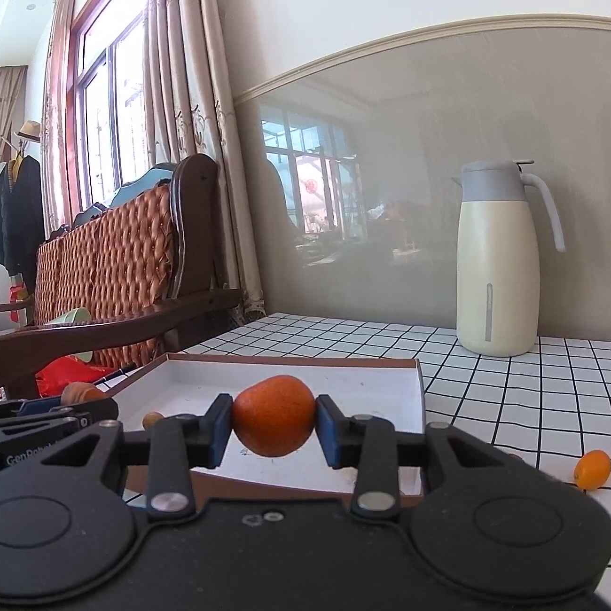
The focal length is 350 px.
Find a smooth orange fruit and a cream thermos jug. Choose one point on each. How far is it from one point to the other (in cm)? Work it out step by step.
Smooth orange fruit: pixel (271, 414), depth ≈ 12.3 cm
Cream thermos jug: pixel (498, 251), depth ≈ 38.9 cm
Difference in the image plane ≈ 32.1 cm
Depth difference = 38.9 − 12.3 = 26.6 cm
Distance = √(difference in the image plane² + depth difference²) = √(32.1² + 26.6²) = 41.7 cm
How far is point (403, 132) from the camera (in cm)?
54.9
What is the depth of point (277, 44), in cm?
66.3
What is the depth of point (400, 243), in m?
0.617
